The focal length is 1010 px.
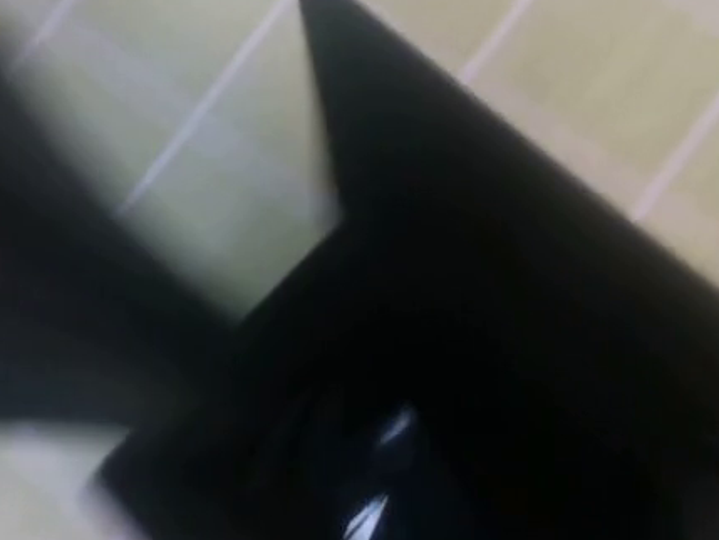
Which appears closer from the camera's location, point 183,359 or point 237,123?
point 183,359

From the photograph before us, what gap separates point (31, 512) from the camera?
0.226m

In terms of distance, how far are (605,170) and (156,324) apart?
0.103 metres

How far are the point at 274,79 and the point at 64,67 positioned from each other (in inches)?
2.22

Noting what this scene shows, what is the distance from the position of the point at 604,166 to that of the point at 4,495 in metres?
0.152

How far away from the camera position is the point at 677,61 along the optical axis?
21.9 centimetres

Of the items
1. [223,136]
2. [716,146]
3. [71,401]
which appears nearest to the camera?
[71,401]

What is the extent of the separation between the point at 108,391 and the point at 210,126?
106 mm

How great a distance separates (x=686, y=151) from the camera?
0.214 m

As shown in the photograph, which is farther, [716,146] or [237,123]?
[237,123]

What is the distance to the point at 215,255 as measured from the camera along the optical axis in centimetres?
23.7

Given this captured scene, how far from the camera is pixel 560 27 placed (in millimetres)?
227

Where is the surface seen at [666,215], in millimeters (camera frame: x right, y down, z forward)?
(62, -11, 212)

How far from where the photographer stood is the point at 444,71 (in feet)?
0.755

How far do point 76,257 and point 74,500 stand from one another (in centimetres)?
8.8

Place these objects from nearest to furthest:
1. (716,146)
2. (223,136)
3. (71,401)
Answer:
1. (71,401)
2. (716,146)
3. (223,136)

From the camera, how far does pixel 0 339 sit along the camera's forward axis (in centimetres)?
14.6

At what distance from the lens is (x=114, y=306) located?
0.160 meters

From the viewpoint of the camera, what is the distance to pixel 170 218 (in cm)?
24.2

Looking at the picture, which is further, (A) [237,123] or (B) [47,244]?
(A) [237,123]

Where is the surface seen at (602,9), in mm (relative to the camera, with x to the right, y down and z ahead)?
(52, -56, 226)

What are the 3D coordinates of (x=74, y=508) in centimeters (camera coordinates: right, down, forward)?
(-6.4, 5.4, 22.4)

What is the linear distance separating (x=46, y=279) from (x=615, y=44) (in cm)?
13.3
